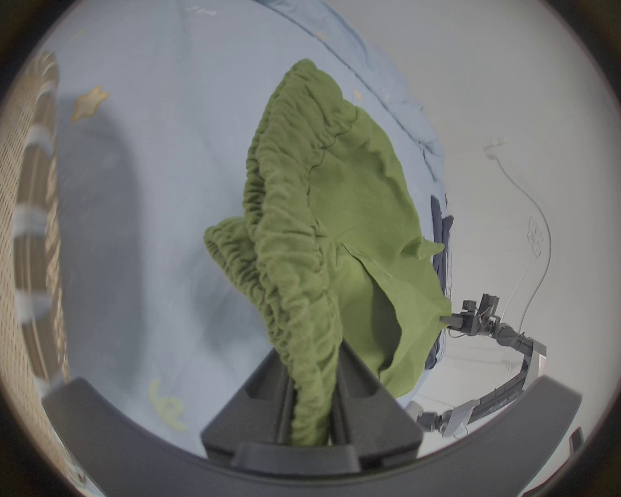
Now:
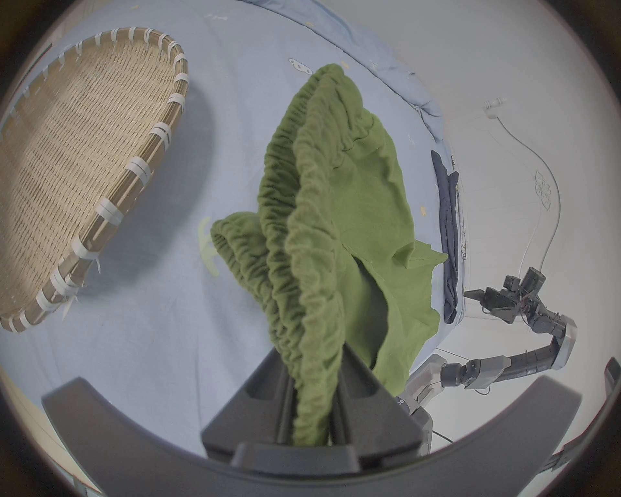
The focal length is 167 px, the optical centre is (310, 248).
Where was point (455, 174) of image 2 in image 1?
[450, 218]
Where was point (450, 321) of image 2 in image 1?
[431, 367]
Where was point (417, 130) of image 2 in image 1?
[419, 173]
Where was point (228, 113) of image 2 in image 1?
[169, 188]
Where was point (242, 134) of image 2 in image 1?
[191, 233]
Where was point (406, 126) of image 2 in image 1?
[411, 170]
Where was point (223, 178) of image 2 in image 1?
[167, 321]
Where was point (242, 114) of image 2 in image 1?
[194, 188]
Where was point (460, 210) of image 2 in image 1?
[449, 251]
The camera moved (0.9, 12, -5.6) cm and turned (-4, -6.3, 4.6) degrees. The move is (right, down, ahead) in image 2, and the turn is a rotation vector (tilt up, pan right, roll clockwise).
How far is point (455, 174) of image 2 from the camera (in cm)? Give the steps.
Same point in image 1: (450, 218)
Lens distortion: too large to triangulate
Depth ≈ 62.0 cm
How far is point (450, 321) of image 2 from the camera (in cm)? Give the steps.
Same point in image 1: (431, 367)
Lens distortion: too large to triangulate
Depth ≈ 53.2 cm
